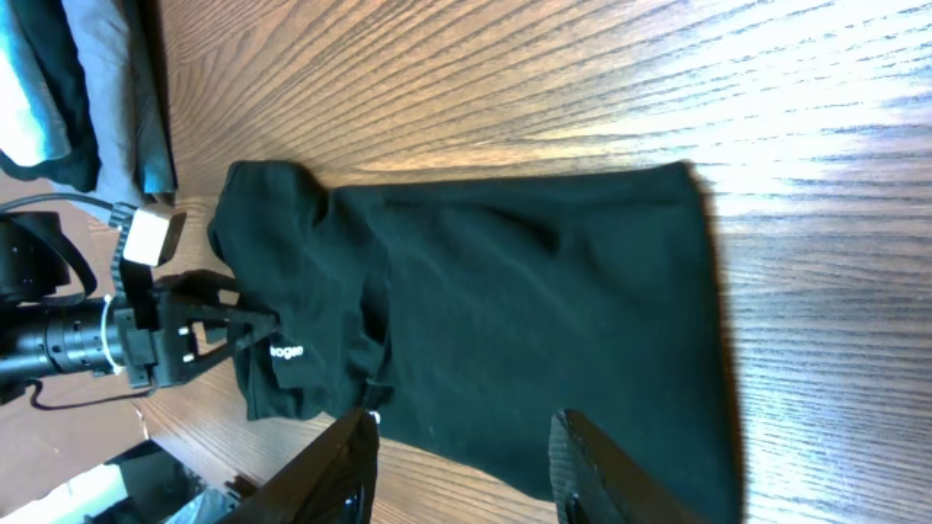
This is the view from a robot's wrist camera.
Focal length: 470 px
Along where the gripper points, the separation between its tips and the dark fabric at (510, 297) is 15.4 centimetres.
To line up with the dark fabric at (510, 297), the gripper must shift right.
